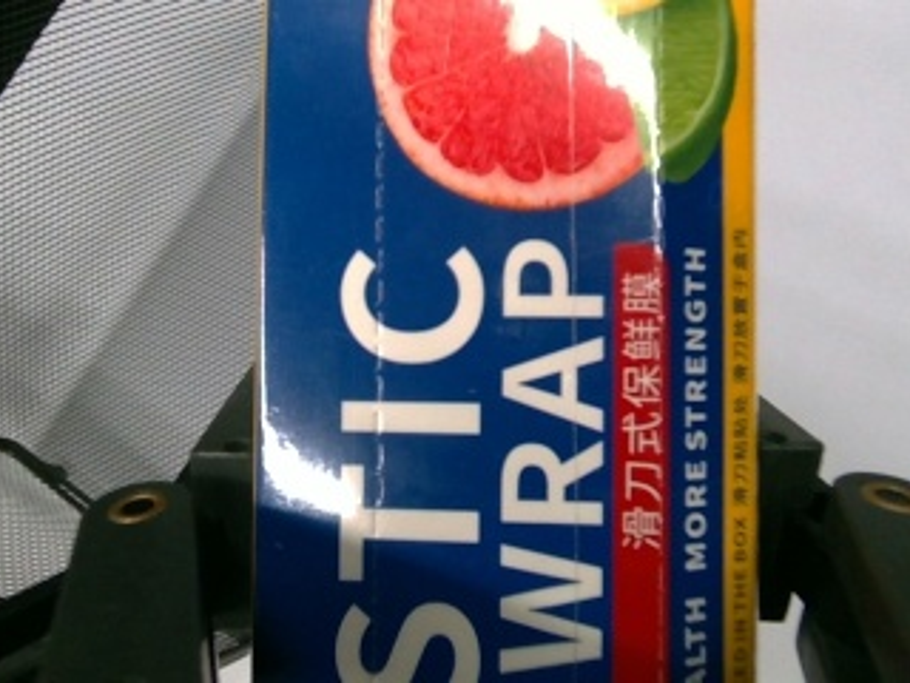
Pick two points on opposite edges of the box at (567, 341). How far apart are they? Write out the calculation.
True size ≈ 5.4 cm
Edge pixels: (263, 341), (752, 341)
Size in the image = 752 − 263 = 489 px
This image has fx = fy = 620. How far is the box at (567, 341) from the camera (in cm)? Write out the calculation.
Distance = focal length × true size / size in the image = 620 × 5.4 / 489 = 6.8 cm
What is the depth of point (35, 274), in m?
0.351
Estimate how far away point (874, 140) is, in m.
0.253
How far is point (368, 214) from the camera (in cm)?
6.9
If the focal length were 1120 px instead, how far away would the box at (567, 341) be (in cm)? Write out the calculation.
Distance = focal length × true size / size in the image = 1120 × 5.4 / 489 = 12.4 cm
